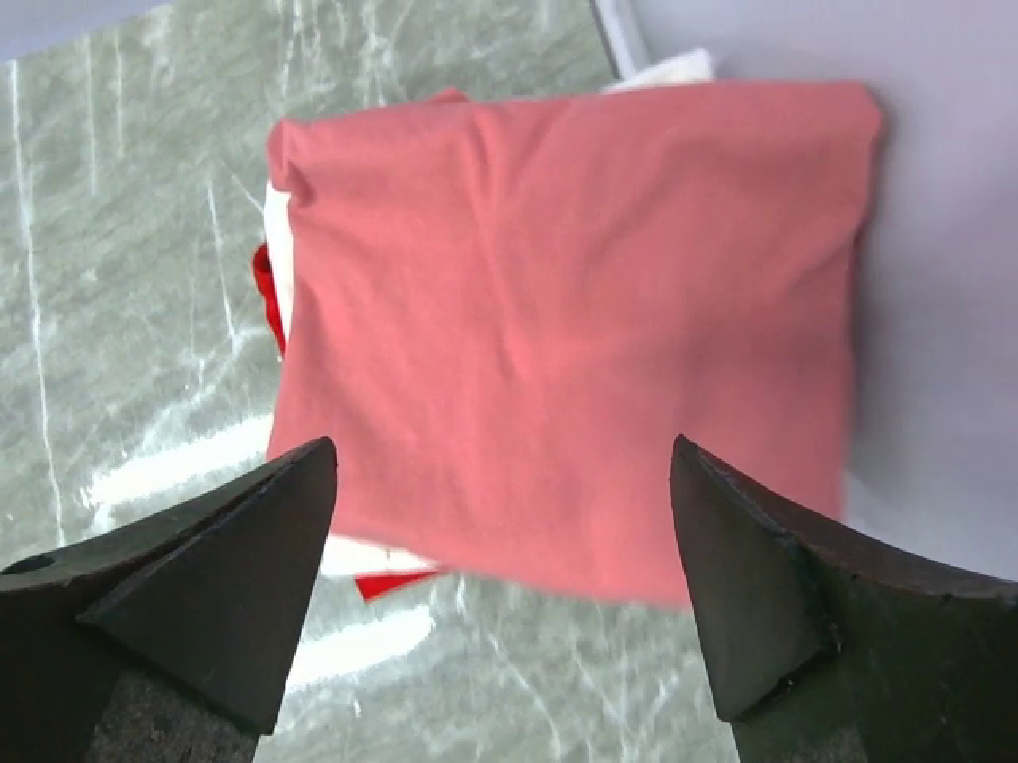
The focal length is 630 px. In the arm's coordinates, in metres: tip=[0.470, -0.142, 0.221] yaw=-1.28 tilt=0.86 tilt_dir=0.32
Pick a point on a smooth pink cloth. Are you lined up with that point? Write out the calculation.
Smooth pink cloth: pixel (549, 286)
Where the gripper would land if it went straight down: (522, 418)
Error right in the image ≈ 0.011 m
Error up in the image ≈ 0.054 m
Image right, in the arm's axes = (cos(yaw), sin(yaw)) = (cos(-1.28), sin(-1.28)) = (0.287, -0.958)
Image up, in the arm's axes = (-sin(yaw), cos(yaw)) = (0.958, 0.287)
Move = error right · image right + error up · image up = 0.011 · (0.287, -0.958) + 0.054 · (0.958, 0.287) = (0.055, 0.005) m
New position = tip + move = (0.470, -0.142) + (0.055, 0.005) = (0.525, -0.137) m
Length of the move = √(0.055² + 0.005²) = 0.055 m
Lined up (within 0.02 m)? 0.055 ≥ 0.02, so no
